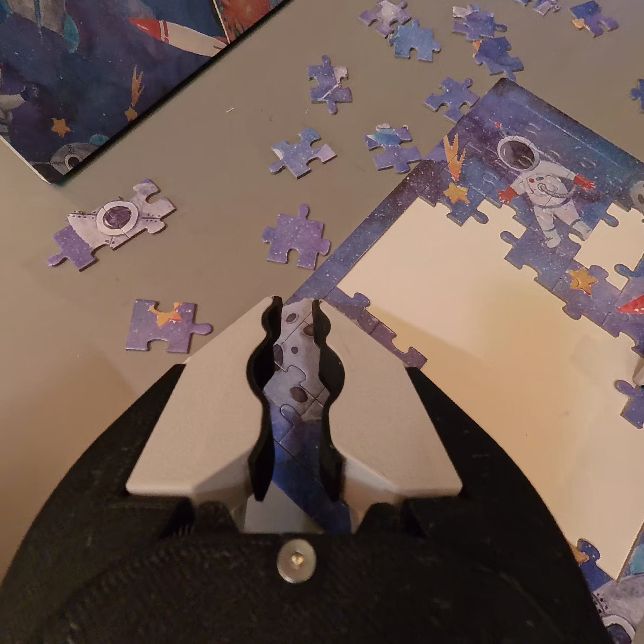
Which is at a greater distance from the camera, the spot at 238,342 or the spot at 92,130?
The spot at 92,130

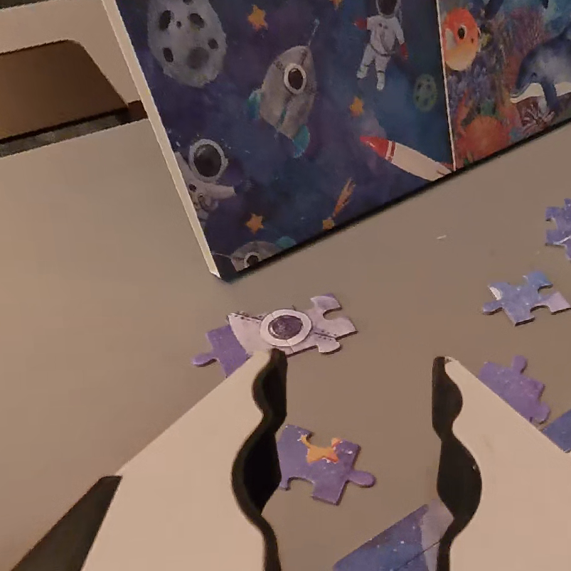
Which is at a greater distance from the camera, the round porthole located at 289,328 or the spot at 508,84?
The spot at 508,84

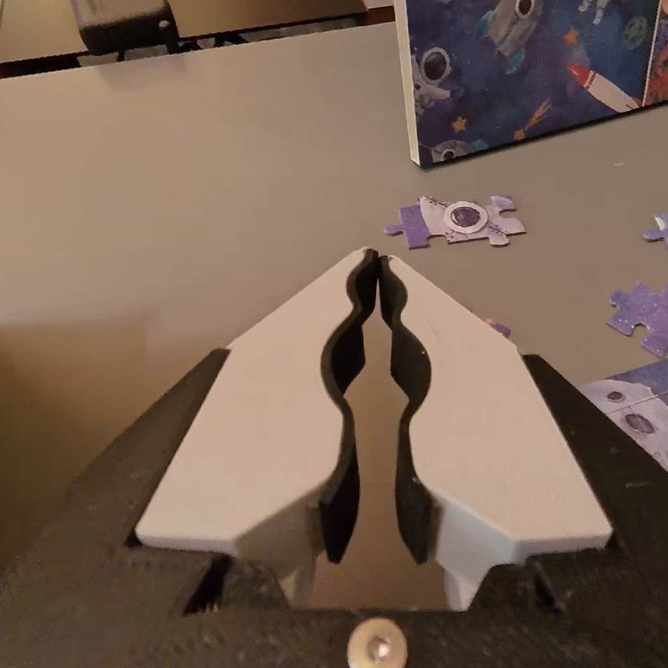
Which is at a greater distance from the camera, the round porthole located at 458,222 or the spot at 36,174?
The spot at 36,174

